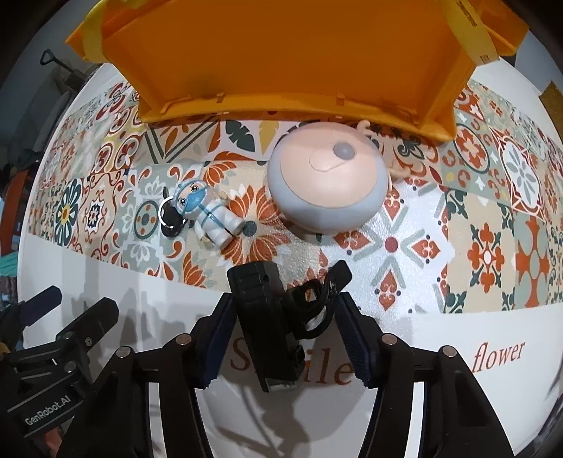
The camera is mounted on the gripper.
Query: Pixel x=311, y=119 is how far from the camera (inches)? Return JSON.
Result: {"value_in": 5.9}
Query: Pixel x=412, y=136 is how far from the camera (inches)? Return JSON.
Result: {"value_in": 5.4}
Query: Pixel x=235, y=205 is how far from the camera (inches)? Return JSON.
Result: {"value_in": 5.7}
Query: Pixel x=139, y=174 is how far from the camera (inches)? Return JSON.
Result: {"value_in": 6.4}
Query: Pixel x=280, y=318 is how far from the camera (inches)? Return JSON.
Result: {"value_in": 4.0}
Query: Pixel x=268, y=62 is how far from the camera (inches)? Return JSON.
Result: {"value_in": 4.2}
